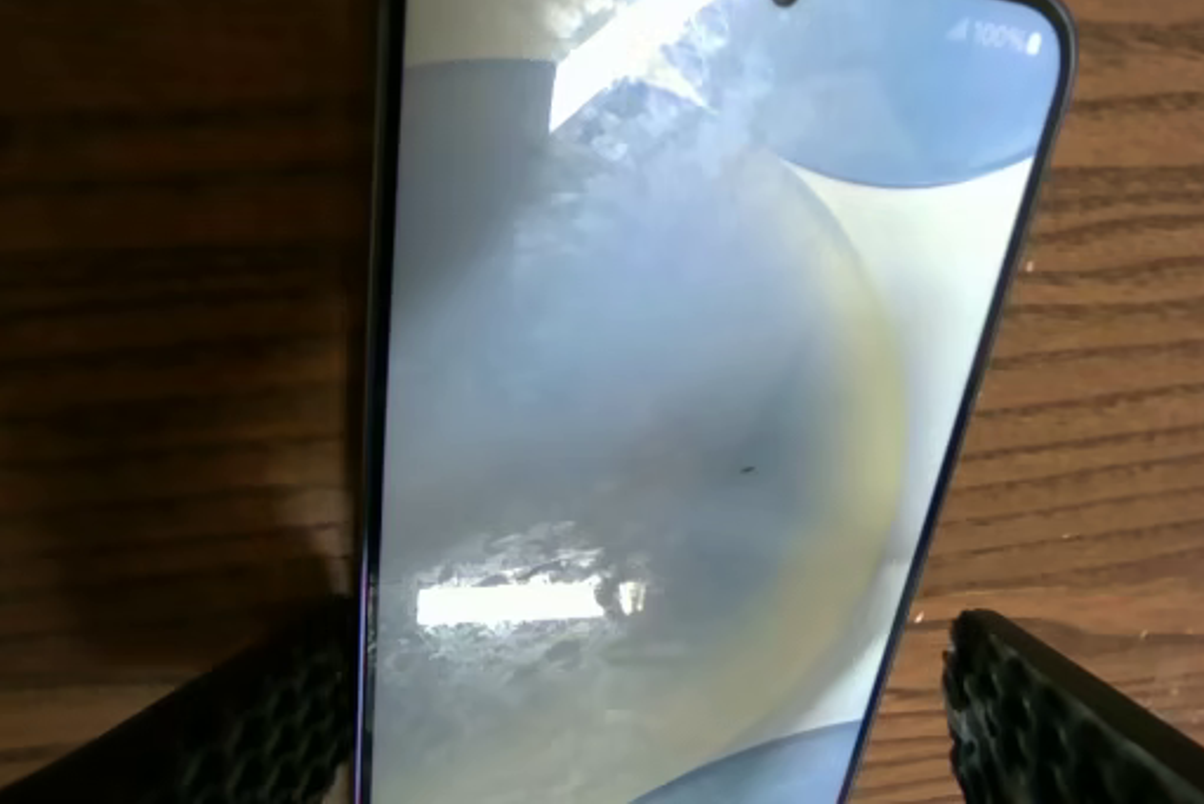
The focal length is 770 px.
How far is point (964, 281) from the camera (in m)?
0.098
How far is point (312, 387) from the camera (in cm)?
8.7
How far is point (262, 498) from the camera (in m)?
0.090
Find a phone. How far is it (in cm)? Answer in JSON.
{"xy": [712, 147], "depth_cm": 8.4}
